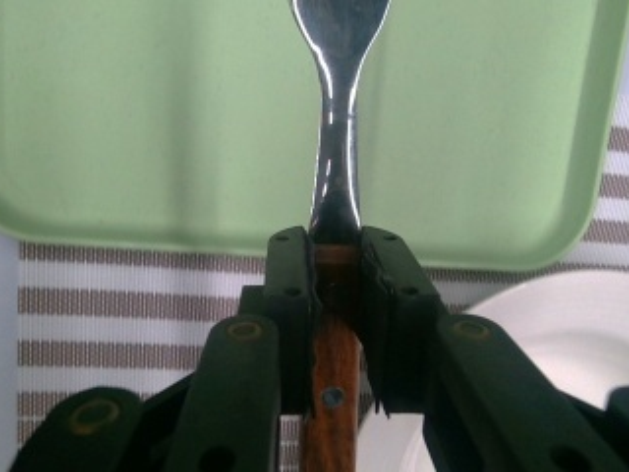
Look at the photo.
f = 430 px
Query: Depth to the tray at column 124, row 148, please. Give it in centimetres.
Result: Approximately 16.8 cm.
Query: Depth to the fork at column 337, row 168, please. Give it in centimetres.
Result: Approximately 9.6 cm.
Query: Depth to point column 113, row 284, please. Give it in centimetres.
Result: Approximately 17.5 cm.
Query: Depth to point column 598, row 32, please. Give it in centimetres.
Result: Approximately 19.7 cm.
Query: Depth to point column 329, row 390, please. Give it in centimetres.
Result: Approximately 9.1 cm.
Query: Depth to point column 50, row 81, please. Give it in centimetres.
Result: Approximately 15.9 cm.
